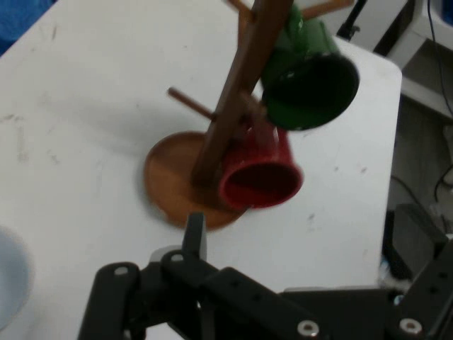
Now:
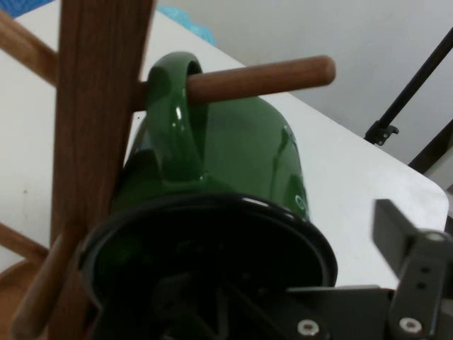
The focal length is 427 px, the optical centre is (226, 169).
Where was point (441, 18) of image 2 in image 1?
out of view
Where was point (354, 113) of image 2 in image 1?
hidden
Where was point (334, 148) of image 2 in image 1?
hidden
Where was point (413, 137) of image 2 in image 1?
[370, 32]
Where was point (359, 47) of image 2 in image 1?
out of view
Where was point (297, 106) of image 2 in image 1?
hidden
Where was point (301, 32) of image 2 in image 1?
out of view
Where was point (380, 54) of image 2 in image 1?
out of view
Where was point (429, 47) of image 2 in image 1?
out of view
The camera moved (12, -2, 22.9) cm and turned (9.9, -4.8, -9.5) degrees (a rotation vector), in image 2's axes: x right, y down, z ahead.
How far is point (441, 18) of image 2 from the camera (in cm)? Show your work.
Match in image 1: out of view, so can't triangulate
Estimated depth ≈ 87.4 cm
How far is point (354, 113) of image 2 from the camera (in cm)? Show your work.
Match in image 1: hidden, so can't triangulate
Estimated depth ≈ 109.1 cm
